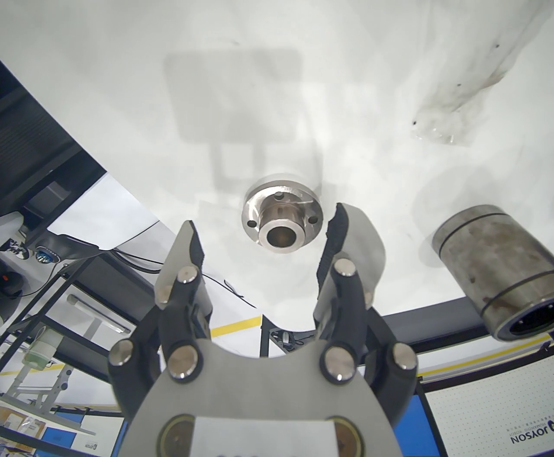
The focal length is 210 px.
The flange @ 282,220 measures 54 millimetres across.
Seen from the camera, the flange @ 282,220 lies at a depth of 124 millimetres.
